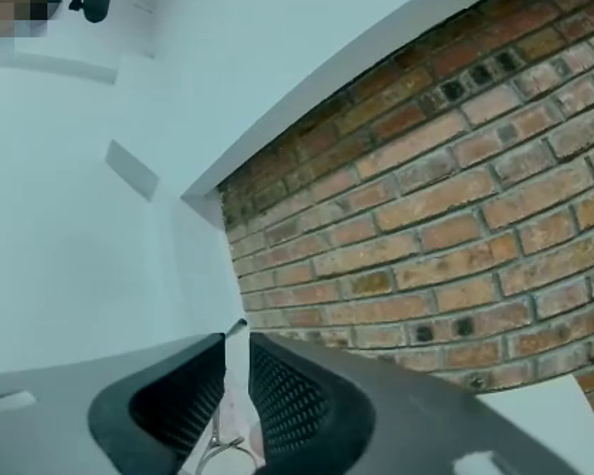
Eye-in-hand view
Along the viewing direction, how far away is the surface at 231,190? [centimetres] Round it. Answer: 71 centimetres
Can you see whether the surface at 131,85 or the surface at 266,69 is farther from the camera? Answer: the surface at 131,85
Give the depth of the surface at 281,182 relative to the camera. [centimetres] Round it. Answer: 59 centimetres
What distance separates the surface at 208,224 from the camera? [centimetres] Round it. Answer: 70 centimetres
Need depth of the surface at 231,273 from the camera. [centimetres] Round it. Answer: 71 centimetres
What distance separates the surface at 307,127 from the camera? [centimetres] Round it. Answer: 53 centimetres
